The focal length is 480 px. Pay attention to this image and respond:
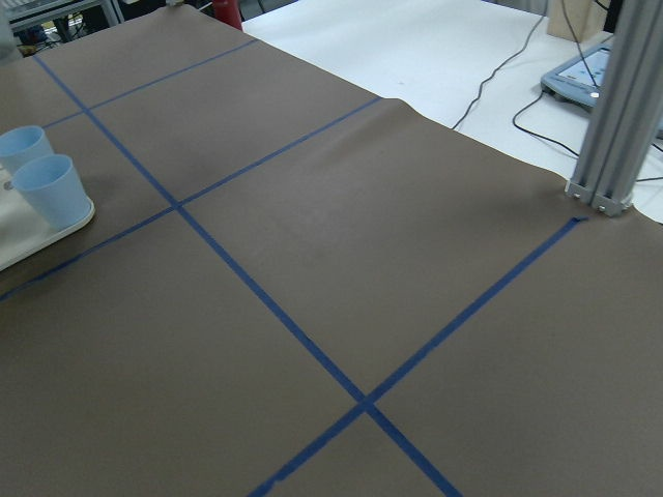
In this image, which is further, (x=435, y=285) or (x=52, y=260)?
(x=52, y=260)

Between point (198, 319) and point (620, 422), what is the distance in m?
0.421

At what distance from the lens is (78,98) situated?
3.160ft

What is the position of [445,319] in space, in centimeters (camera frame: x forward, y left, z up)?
(49.9, -11.8, -7.6)

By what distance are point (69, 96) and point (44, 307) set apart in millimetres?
584

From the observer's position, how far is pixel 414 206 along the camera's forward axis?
24.68 inches

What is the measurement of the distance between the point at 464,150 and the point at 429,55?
561mm

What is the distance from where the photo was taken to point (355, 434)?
424 mm

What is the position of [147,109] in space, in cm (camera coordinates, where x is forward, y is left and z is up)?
(90.0, 34.8, 25.9)

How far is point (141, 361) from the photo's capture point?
50.3 cm

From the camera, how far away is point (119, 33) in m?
1.202

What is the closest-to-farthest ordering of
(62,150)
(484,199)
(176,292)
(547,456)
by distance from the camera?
(547,456) → (176,292) → (484,199) → (62,150)

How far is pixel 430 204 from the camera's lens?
0.627 m

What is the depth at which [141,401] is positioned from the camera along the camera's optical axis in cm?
47.0

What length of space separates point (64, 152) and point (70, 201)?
0.762 feet

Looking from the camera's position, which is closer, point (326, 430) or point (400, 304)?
point (326, 430)

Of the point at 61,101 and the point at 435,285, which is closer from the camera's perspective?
the point at 435,285

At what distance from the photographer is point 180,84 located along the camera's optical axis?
96.0cm

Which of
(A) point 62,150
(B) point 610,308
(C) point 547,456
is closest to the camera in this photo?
(C) point 547,456

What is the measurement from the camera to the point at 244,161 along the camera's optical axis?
2.446 ft

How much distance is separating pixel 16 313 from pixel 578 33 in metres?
1.236

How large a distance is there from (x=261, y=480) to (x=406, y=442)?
5.02 inches

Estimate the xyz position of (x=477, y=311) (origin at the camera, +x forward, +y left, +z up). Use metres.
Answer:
(0.501, -0.151, -0.067)
